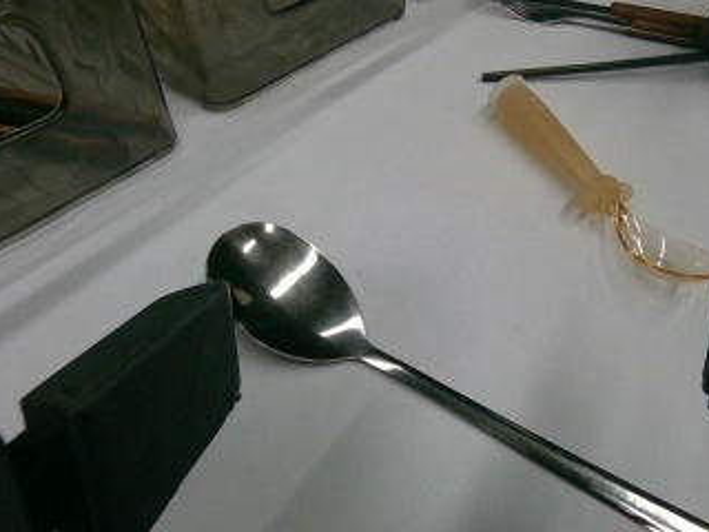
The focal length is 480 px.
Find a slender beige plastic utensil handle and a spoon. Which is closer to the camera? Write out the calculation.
Slender beige plastic utensil handle: pixel (530, 123), depth ≈ 21.7 cm
Spoon: pixel (663, 253), depth ≈ 18.8 cm
Comparison: 18.8 < 21.7
Answer: spoon
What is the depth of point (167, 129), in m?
0.186
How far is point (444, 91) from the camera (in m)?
0.245
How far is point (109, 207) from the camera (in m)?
0.170
